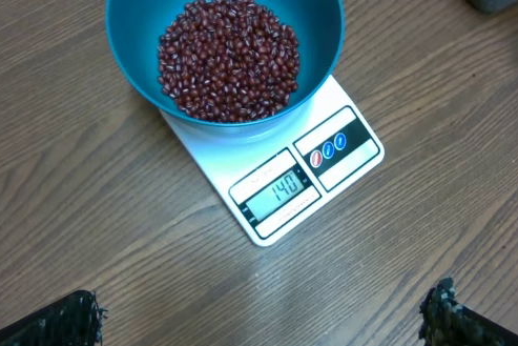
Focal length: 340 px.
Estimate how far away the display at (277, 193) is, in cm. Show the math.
True span: about 5.1 cm
Edges: (252, 212), (298, 178)
Apparent span = sqrt((298 - 252)^2 + (212 - 178)^2) = 57 px
Distance = focal length * true span / apparent span = 340 * 5.1 / 57 = 30.4 cm
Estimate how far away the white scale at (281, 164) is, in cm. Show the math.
True span: about 15.0 cm
Edges: (211, 182), (342, 89)
Apparent span = sqrt((342 - 211)^2 + (182 - 89)^2) = 161 px
Distance = focal length * true span / apparent span = 340 * 15.0 / 161 = 31.7 cm
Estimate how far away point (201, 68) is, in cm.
27.8
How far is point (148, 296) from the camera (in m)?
0.296
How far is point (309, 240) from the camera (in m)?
0.316
